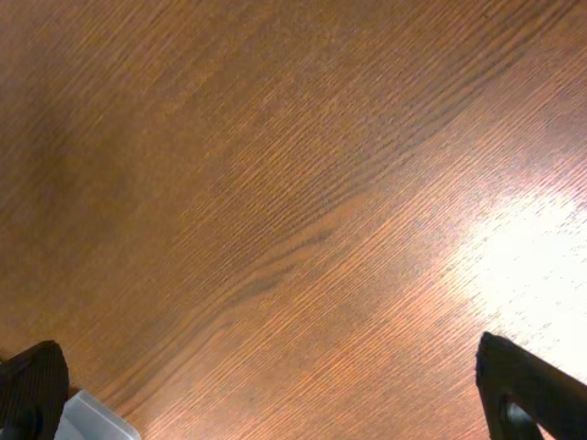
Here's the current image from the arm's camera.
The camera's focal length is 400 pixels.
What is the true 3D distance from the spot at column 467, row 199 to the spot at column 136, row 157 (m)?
0.230
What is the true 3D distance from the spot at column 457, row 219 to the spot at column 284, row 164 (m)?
0.124
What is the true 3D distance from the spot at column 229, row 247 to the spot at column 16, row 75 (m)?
0.193
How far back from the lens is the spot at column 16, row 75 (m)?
0.258
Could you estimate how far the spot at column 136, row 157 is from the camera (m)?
0.269
